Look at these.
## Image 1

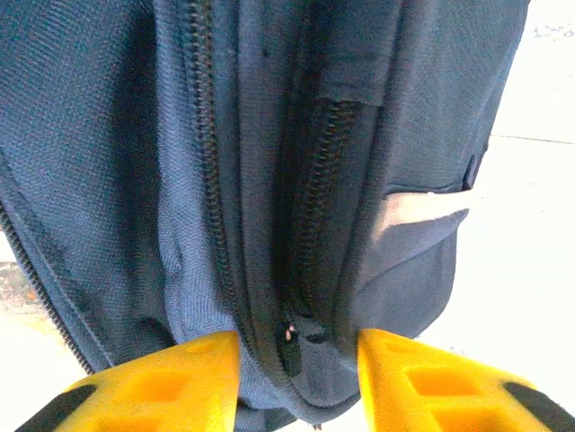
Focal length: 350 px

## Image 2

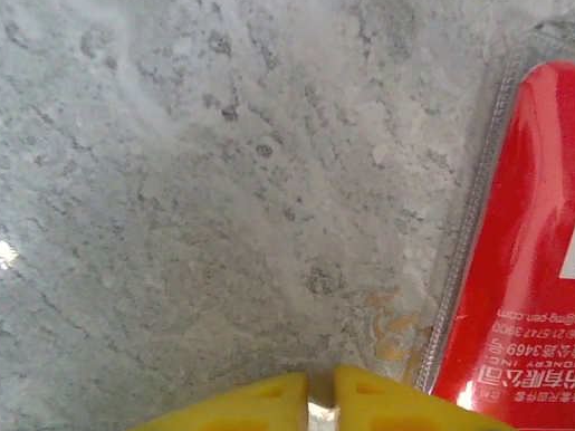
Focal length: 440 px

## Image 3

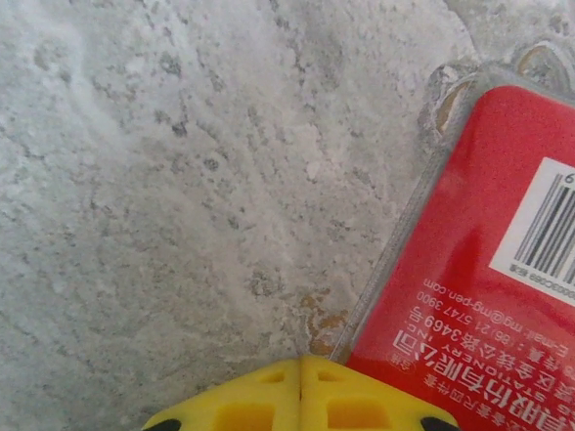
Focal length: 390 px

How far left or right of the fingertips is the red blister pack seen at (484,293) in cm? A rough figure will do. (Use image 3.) Right by 4 cm
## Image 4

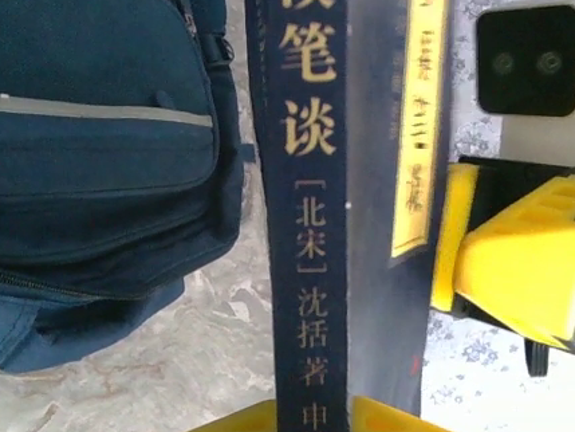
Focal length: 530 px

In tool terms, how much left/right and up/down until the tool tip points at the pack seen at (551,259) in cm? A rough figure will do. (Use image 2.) Right by 5 cm / up by 3 cm
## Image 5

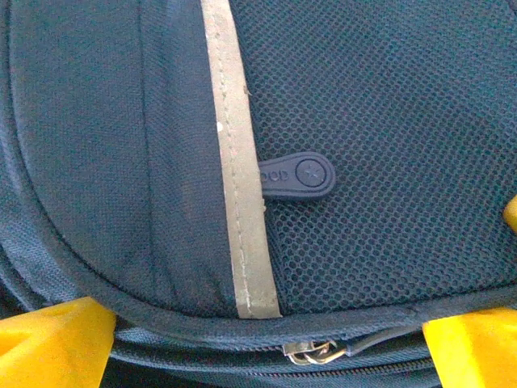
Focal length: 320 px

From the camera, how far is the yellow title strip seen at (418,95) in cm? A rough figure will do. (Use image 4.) About 14 cm
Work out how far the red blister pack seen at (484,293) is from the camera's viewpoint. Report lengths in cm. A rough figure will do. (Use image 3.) About 8 cm
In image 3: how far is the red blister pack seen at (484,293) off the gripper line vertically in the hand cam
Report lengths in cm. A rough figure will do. Up by 2 cm
